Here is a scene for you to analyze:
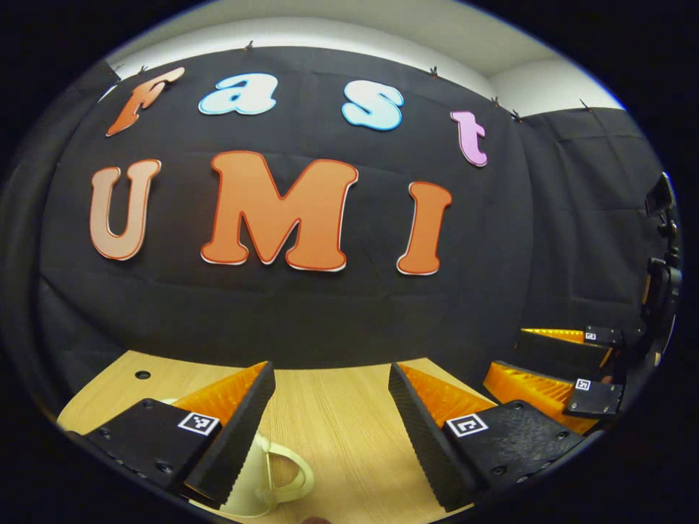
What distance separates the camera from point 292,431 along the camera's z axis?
13.04 inches

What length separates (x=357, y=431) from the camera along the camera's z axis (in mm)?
369

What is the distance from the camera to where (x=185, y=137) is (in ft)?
1.231

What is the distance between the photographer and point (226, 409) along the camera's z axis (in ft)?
0.252

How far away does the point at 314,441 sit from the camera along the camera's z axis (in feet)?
1.054

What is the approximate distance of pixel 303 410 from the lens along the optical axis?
0.398 meters

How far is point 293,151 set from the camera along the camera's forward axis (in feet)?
1.521

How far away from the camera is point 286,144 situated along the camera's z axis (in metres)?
0.455
